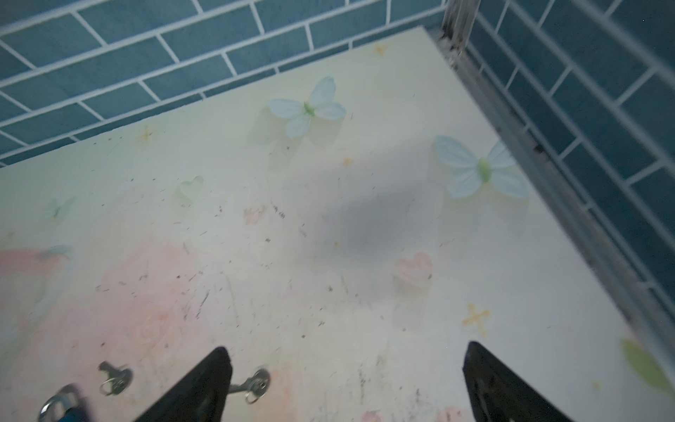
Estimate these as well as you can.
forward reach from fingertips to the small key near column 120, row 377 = 8.8 centimetres
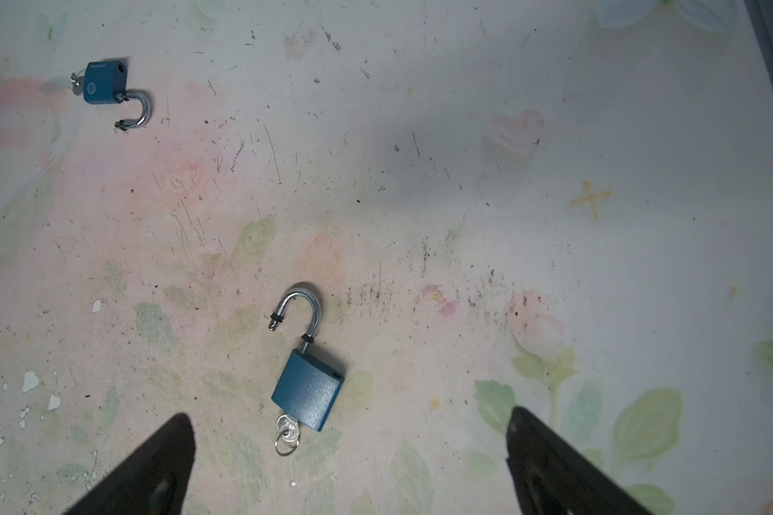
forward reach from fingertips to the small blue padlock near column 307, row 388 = 10.4 centimetres
